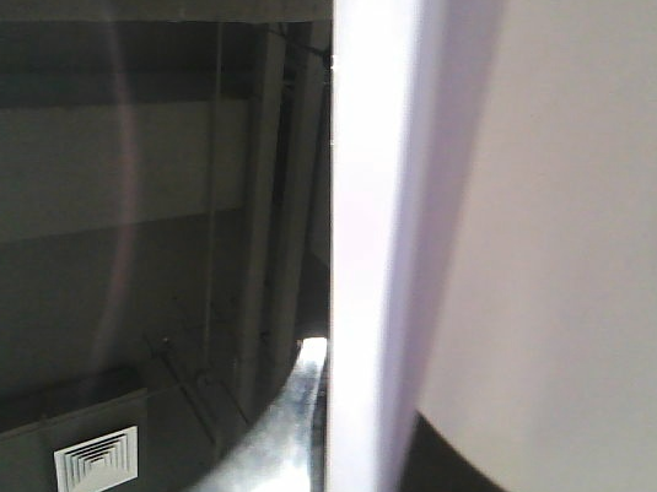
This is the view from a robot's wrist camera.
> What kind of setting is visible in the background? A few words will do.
Indoors, beneath a dim, exposed ceiling
> how far past pixel 580,26 is pixel 464,190, depth-wise
Report lengths in inches.
2.5 in
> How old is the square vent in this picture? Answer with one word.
Unknown
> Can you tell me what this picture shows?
A large, blurry pale surface with a bright edge fills the right side, while a dim ceiling with beams, pipes and a square white vent is visible on the left.
> What's the distance from my viewpoint to the point at 580,201 (inches)?
9.7 in
> From the viewpoint of this shot, is pixel 389,188 under 1 in away? Reply YES or NO.
NO
